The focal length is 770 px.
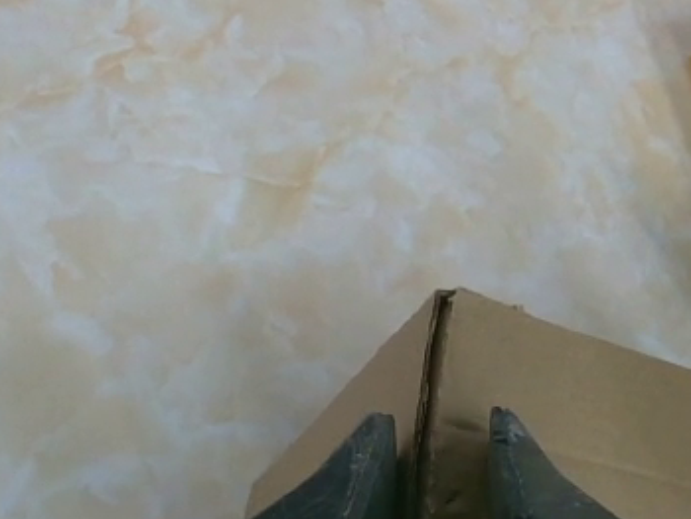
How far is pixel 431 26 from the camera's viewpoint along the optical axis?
0.44m

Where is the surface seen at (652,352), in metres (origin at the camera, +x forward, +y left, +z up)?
(0.398, -0.165, -0.050)

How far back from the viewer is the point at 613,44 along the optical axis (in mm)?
489

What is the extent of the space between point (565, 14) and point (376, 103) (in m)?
0.16

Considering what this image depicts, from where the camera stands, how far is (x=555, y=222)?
413 millimetres

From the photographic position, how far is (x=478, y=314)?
6.28 inches

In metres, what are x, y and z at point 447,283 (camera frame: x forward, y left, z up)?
(0.376, -0.050, -0.012)

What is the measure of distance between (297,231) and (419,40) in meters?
0.14

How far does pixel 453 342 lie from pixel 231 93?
25.8cm

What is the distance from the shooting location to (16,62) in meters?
0.35

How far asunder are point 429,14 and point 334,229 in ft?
0.51

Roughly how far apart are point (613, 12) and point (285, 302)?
312 mm

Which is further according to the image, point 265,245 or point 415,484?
point 265,245

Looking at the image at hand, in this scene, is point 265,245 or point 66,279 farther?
point 265,245

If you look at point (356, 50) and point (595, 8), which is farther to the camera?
point (595, 8)

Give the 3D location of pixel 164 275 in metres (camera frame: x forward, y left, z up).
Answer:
(0.334, 0.075, -0.007)

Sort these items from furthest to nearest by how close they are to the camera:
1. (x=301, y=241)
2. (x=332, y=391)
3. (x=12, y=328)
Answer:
(x=301, y=241) → (x=332, y=391) → (x=12, y=328)

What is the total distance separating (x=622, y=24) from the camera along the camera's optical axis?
1.639 ft

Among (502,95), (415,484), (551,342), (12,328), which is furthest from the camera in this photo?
(502,95)

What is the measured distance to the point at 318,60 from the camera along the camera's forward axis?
0.41 metres

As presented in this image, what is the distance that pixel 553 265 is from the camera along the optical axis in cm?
40.1

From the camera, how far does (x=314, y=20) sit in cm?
41.7

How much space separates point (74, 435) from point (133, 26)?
0.632 feet
